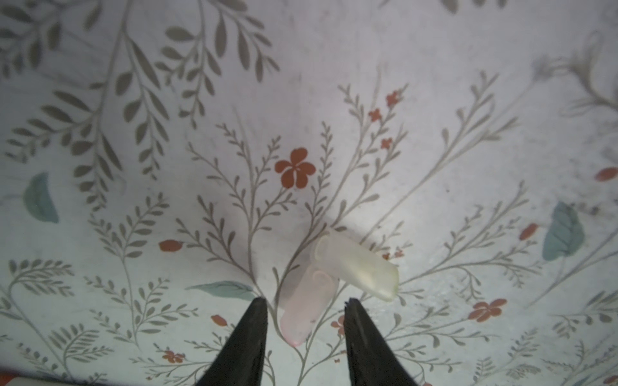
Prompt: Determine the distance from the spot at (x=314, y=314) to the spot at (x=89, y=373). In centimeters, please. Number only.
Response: 15.3

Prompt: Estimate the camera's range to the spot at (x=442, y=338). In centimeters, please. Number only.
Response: 12.6

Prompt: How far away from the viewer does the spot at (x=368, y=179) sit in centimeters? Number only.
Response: 8.0

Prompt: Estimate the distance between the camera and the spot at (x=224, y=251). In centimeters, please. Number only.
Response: 9.5

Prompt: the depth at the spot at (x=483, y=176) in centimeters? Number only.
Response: 8.0

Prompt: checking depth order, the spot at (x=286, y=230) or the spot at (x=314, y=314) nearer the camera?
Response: spot at (x=286, y=230)

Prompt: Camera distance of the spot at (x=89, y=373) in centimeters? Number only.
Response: 13.8

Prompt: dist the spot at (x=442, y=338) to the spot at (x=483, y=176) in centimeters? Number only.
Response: 9.9

